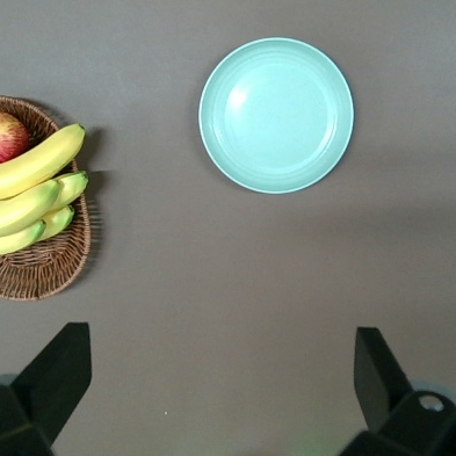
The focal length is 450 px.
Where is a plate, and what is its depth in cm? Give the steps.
Position in the image: (275, 105)
Opposite edges: (221, 170), (331, 60)
Span in pixels = √((331 − 221)² + (170 − 60)²) = 156 px
Actual span ≈ 19.9 cm
Depth = focal length × actual span / span in pixels = 450 × 19.9 / 156 = 57.4 cm
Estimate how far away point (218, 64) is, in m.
0.57
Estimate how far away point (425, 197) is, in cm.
61.5
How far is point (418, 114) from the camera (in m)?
0.60
